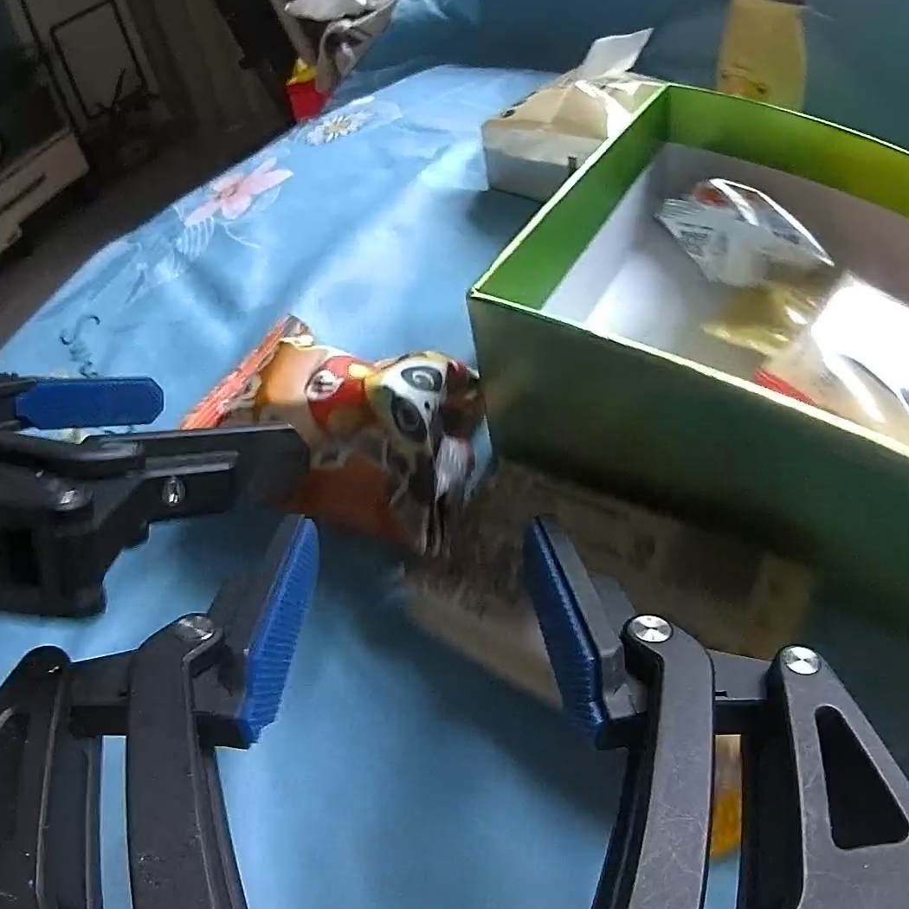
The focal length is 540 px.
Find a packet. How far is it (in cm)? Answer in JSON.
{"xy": [386, 431], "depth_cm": 14.5}
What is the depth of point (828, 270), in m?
0.183
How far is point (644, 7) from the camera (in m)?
0.381
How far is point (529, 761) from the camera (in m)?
0.113
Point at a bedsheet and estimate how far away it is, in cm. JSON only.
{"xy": [410, 787], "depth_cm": 11.3}
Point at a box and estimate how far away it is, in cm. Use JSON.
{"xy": [593, 400], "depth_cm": 12.9}
